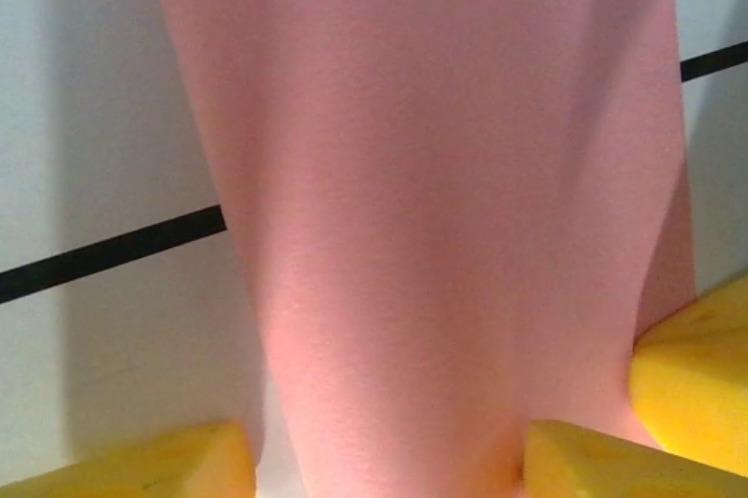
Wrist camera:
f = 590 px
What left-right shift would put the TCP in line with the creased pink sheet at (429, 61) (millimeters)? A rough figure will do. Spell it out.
Right eight millimetres.
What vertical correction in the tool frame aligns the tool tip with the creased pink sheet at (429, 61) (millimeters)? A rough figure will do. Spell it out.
Up fifty-six millimetres.
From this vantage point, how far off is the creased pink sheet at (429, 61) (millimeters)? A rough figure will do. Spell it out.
Ninety-one millimetres.
